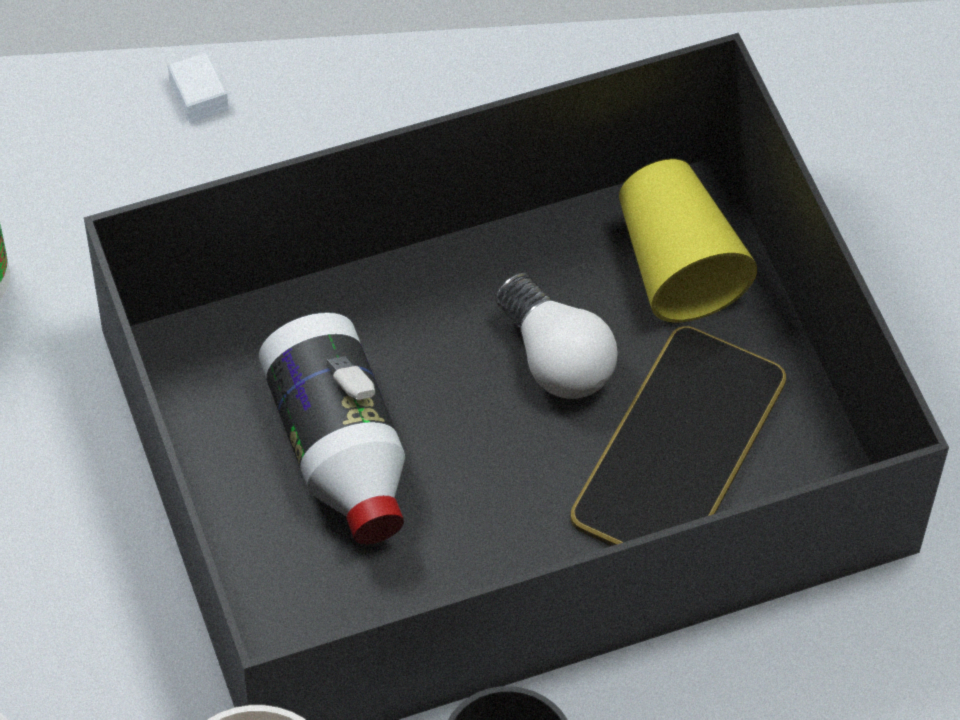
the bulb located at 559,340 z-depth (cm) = 180
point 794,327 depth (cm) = 187
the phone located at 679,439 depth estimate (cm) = 182
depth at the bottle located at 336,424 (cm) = 176
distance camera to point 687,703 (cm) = 174
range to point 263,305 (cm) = 187
